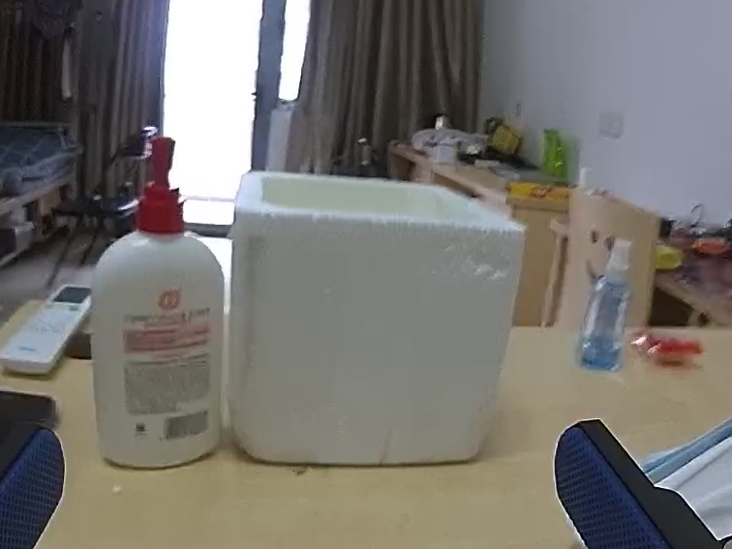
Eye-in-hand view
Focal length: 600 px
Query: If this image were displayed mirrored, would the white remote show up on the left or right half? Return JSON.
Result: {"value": "right"}
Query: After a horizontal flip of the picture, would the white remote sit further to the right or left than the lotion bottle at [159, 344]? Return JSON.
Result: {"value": "right"}
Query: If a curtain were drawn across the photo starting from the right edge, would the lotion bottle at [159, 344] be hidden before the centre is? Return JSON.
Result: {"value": "no"}
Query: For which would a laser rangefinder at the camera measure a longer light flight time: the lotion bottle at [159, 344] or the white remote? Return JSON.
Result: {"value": "the white remote"}
